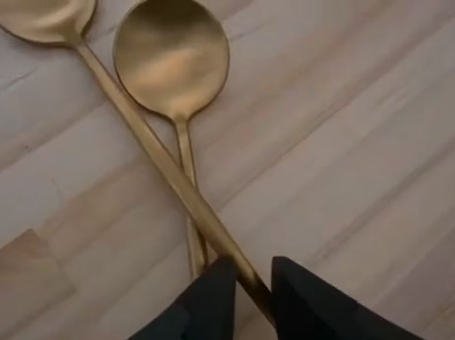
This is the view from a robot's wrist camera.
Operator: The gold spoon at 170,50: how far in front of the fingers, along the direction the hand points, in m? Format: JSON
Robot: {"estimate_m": 0.041}
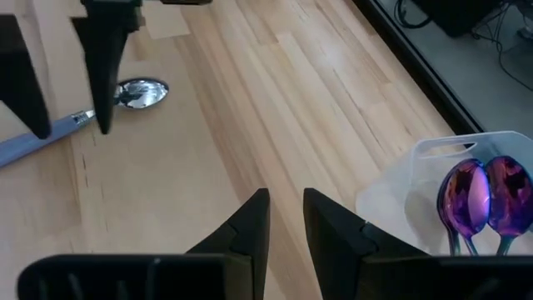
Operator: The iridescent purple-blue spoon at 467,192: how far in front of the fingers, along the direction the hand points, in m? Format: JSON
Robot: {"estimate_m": 0.105}
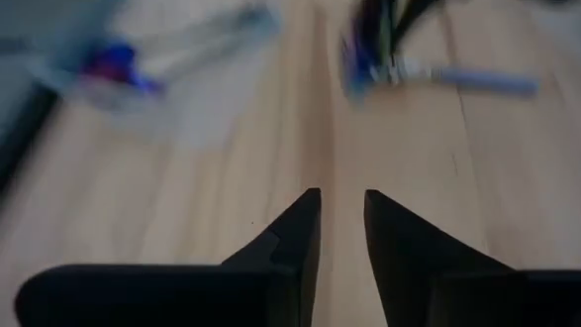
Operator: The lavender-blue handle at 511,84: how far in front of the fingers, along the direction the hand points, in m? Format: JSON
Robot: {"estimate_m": 0.201}
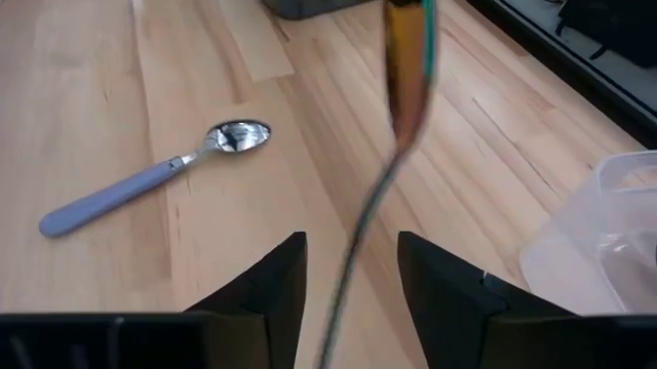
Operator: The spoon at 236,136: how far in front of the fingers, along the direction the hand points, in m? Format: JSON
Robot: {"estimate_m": 0.159}
